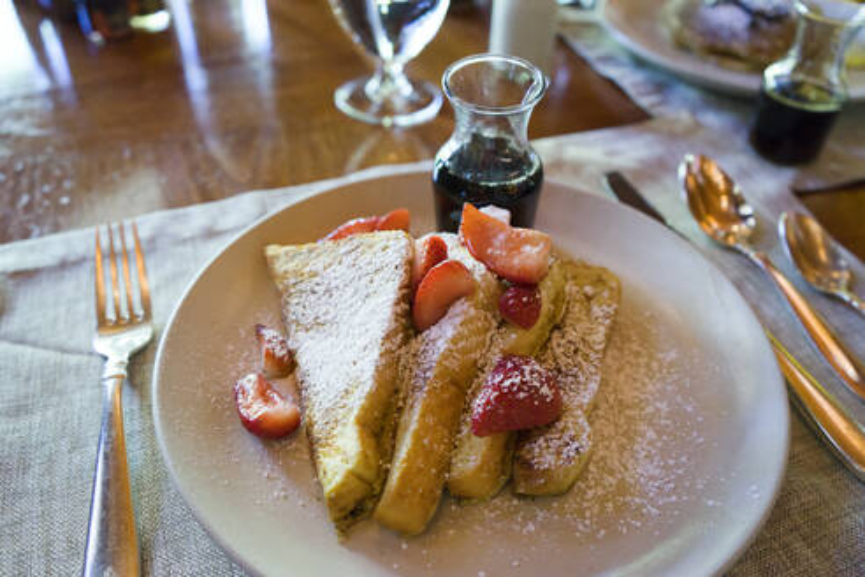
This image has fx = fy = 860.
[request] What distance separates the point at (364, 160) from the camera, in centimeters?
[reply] Its depth is about 52.4 centimeters.
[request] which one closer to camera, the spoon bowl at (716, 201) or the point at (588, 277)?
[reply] Pretty sure it's the point at (588, 277).
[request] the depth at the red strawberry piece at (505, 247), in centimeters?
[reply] It's roughly 35.6 centimeters from the lens.
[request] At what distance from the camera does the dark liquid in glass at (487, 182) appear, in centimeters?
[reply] I'd say 39.0 centimeters.
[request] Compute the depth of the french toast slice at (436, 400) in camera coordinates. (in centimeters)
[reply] Depth: 32.5 centimeters.
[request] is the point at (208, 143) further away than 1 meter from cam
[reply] no
